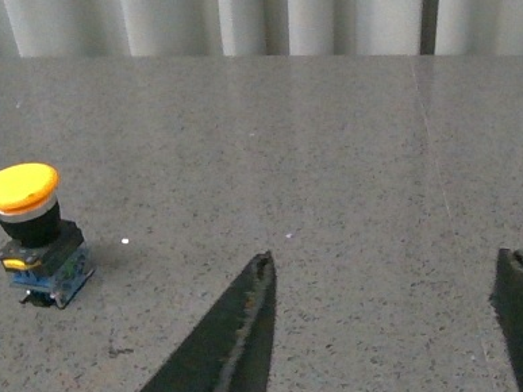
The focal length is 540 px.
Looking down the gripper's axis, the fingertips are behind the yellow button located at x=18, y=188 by 15 centimetres.
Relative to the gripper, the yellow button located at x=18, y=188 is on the left.
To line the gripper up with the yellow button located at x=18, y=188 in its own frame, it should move 17 centimetres left and 9 centimetres down.
